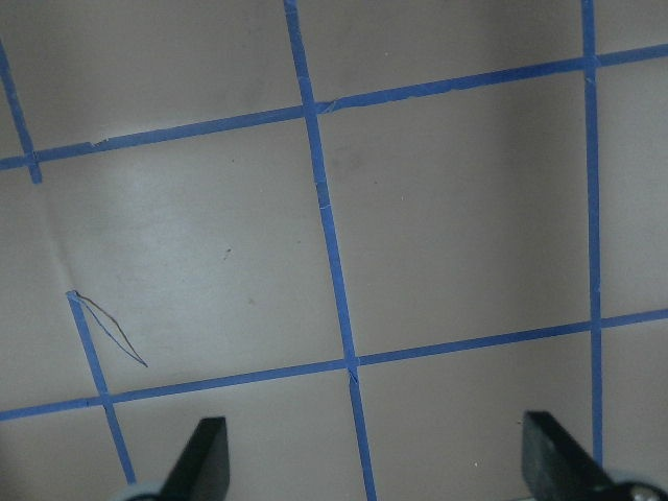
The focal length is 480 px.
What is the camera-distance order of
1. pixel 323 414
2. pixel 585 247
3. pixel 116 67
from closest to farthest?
1. pixel 116 67
2. pixel 585 247
3. pixel 323 414

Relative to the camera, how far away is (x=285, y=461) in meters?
0.502

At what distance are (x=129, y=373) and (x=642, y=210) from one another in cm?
50.8

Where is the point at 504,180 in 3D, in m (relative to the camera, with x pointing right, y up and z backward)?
(0.146, 0.060, -0.430)

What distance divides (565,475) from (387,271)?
1.097 ft

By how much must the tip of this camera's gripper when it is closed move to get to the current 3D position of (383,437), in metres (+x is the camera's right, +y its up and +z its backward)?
(0.034, -0.136, -0.337)

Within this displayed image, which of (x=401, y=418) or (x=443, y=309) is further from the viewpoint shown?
(x=401, y=418)

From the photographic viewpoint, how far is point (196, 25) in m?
0.393

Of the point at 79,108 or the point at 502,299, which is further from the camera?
the point at 502,299

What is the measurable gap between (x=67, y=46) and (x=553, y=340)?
1.671 ft

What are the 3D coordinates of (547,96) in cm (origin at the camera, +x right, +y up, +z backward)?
(17.7, 12.9, -41.2)

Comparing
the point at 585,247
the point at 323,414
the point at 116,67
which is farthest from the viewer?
the point at 323,414

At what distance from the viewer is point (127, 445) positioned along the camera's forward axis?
493 millimetres

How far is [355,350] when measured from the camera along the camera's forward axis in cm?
47.0

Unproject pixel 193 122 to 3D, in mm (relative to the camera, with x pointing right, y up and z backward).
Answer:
(-125, 107, -412)

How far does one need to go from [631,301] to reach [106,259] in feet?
1.628

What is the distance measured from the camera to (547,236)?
1.458ft

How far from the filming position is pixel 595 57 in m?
0.405

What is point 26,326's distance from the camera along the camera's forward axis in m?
0.457

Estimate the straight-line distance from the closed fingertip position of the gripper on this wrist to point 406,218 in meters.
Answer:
0.295

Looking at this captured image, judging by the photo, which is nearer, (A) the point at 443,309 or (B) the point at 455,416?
(A) the point at 443,309

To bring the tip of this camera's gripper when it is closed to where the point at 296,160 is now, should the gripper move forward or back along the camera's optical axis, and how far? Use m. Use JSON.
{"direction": "forward", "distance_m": 0.263}

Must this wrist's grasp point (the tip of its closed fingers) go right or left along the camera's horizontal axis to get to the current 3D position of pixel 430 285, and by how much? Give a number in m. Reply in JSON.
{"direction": "right", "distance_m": 0.074}

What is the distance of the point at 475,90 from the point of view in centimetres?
41.0

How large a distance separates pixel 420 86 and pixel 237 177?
17.6cm

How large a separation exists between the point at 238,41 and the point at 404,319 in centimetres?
28.8

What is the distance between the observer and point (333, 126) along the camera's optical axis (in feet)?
1.364
